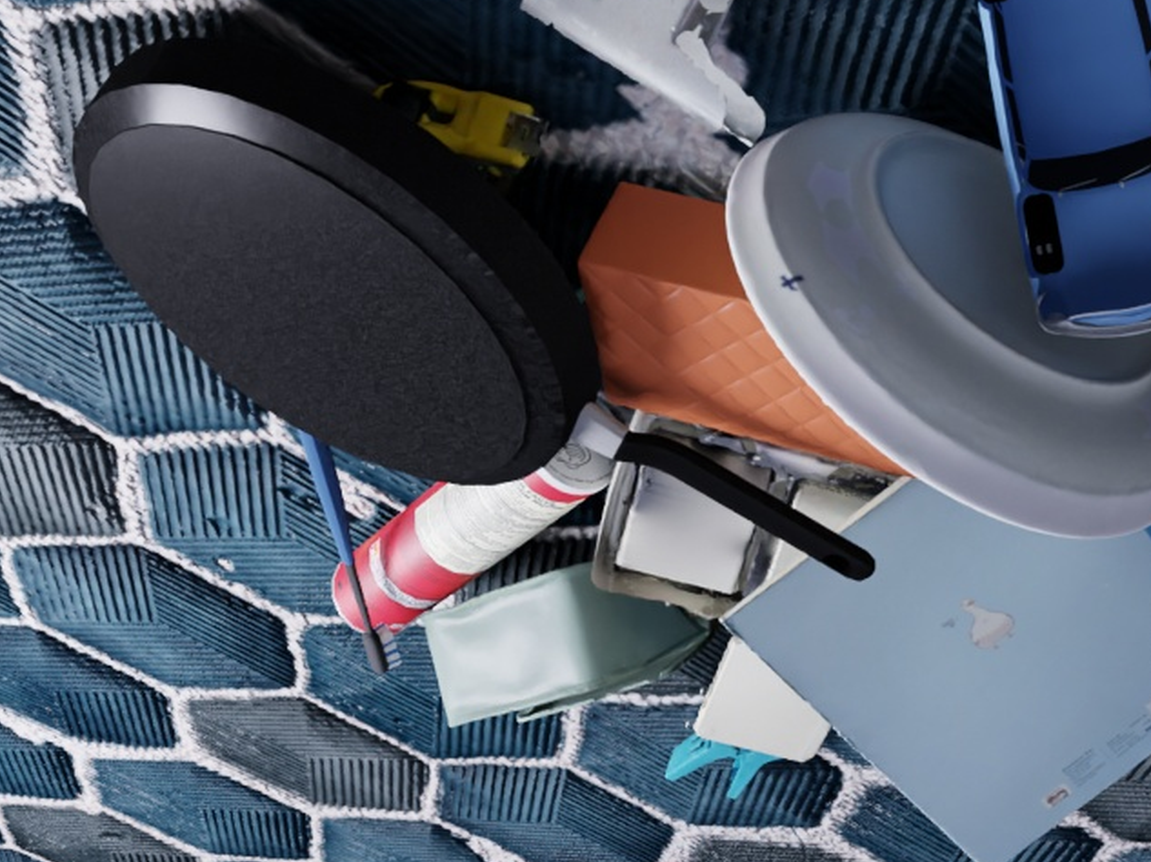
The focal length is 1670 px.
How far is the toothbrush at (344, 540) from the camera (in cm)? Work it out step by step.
Opposite edges: (306, 431), (387, 671)
Real size across the view ≈ 12.5 cm
Size in the image = √((387 − 306)² + (671 − 431)²) = 253 px
Distance = focal length × real size ÷ size in the image = 1670 × 12.5 ÷ 253 = 82.5 cm
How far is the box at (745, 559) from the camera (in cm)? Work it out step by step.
Opposite edges: (769, 470), (700, 737)
Real size across the view ≈ 12.7 cm
Size in the image = √((769 − 700)² + (737 − 470)²) = 276 px
Distance = focal length × real size ÷ size in the image = 1670 × 12.7 ÷ 276 = 76.8 cm
